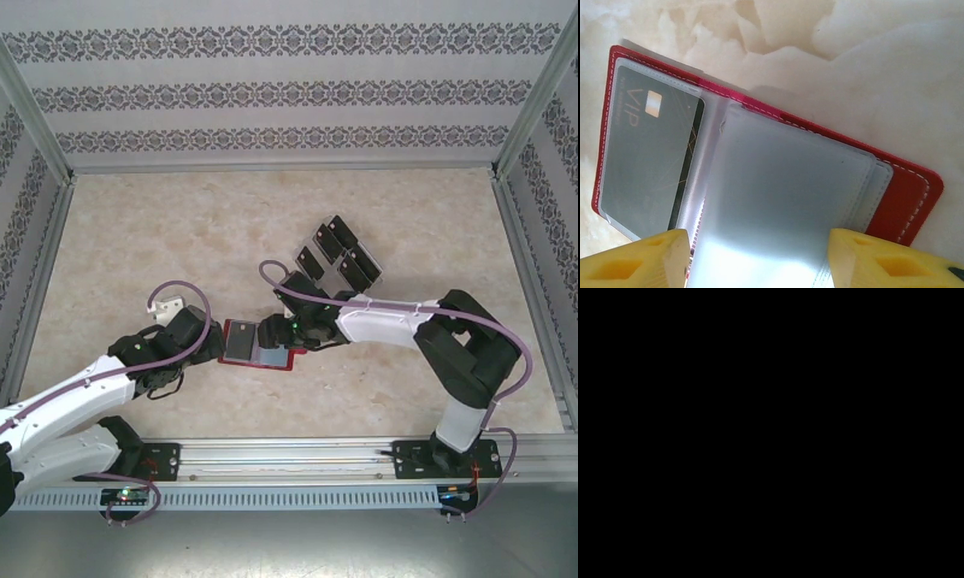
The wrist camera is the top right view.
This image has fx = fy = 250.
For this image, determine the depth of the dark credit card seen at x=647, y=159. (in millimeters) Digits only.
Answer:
125
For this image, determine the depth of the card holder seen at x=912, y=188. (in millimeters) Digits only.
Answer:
82
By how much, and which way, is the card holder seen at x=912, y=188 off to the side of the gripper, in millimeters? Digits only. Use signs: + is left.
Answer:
-50
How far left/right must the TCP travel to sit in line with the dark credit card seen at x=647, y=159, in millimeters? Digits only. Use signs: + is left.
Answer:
55
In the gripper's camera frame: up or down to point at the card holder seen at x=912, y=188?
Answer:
up
